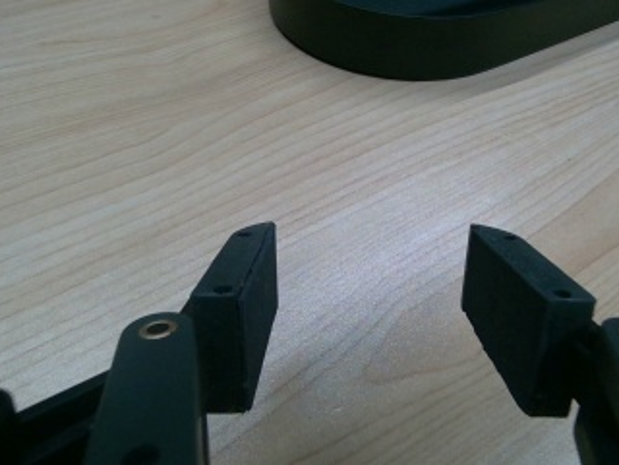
(1) How far apart are the surface at (585, 37) and the surface at (563, 28) in real space, point to point? Use a full sentence.
Solution: The vector from the surface at (585, 37) to the surface at (563, 28) has a length of 0.9 inches.
(2) Checking: how far is the surface at (109, 270) from my camera right now? Use a full sentence.
Solution: From where the picture was taken, the surface at (109, 270) is about 5.6 inches away.
(3) Quick one: depth of the surface at (93, 248)? Use a full sentence.
Solution: From where the picture was taken, the surface at (93, 248) is about 5.8 inches away.
(4) Which is at less depth: the surface at (579, 217) or the surface at (585, 37)? Use a full sentence.
Solution: The surface at (579, 217) and the surface at (585, 37) differ in depth, and the closer of them is the surface at (579, 217).
